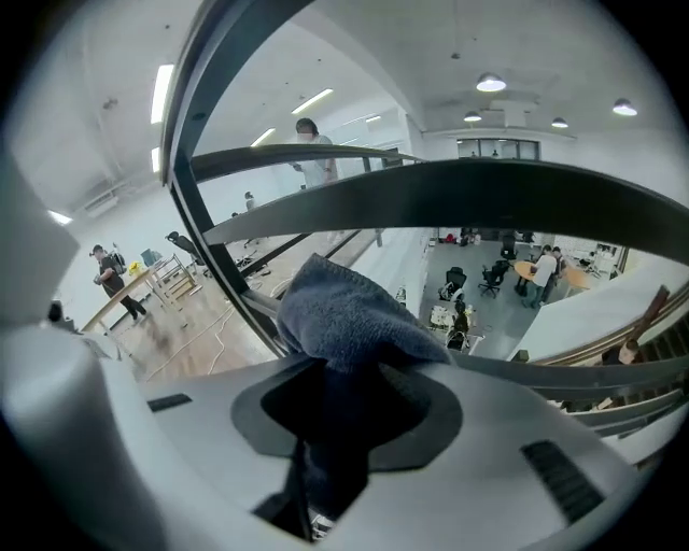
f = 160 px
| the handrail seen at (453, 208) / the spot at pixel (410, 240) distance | 1.7 meters |
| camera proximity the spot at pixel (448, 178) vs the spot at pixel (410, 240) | The spot at pixel (448, 178) |
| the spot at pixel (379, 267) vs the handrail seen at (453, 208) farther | The spot at pixel (379, 267) |
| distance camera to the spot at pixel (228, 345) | 1.1 meters |
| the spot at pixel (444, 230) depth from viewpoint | 6.8 meters |
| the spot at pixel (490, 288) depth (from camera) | 4.0 meters |
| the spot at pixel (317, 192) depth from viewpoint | 0.1 meters |
